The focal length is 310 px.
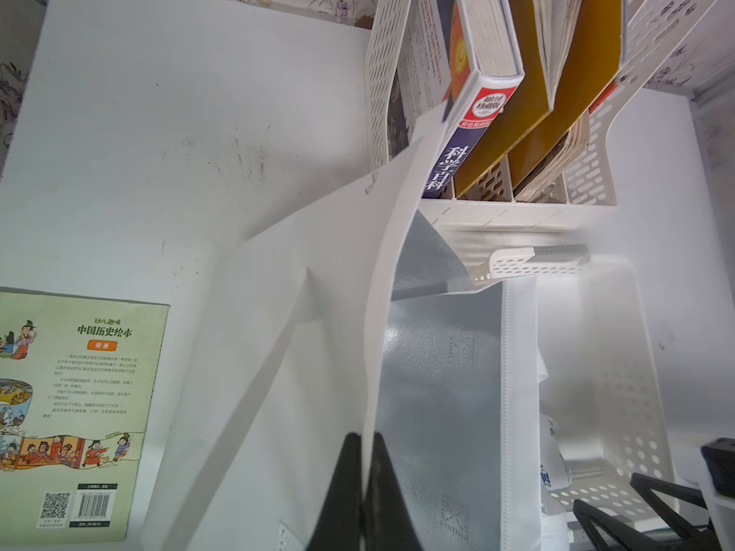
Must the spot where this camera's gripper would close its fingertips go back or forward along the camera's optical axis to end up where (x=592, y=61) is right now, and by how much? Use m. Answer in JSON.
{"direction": "forward", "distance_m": 0.150}

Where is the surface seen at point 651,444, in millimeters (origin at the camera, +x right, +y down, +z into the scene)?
(354, 198, 392)

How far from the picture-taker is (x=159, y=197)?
0.390 m

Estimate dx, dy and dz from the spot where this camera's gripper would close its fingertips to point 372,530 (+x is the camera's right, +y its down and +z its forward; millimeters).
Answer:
(2, -1, -33)

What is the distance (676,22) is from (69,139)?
2.403 feet

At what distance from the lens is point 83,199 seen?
372 mm

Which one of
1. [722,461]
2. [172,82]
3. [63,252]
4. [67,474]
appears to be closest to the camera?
[722,461]

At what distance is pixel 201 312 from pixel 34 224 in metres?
0.213

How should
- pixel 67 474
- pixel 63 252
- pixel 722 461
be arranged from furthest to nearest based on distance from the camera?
pixel 63 252
pixel 67 474
pixel 722 461

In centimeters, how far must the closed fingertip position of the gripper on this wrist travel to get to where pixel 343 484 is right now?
2.4

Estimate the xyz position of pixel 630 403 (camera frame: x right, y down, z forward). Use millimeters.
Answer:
(351, 160, 418)

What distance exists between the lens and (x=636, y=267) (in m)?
0.519

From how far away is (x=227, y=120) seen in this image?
16.76 inches

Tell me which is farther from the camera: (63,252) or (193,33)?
(193,33)

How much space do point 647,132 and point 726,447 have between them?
577 millimetres

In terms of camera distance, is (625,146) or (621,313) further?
(625,146)

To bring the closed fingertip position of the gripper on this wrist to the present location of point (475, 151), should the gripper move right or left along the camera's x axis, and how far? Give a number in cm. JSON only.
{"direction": "right", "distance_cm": 11.4}

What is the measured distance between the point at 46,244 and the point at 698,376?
93.5 centimetres

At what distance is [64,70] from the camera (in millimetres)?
395

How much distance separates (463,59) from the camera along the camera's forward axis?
218 mm

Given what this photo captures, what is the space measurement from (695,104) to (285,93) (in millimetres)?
859

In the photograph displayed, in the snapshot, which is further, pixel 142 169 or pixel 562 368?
pixel 562 368

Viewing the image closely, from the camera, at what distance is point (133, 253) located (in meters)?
0.372

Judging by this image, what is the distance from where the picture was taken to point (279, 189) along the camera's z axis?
422 mm

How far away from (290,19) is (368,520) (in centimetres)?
60.1

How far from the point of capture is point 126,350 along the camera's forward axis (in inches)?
13.84

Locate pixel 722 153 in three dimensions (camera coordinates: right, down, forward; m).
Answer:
(0.741, -0.239, 0.648)
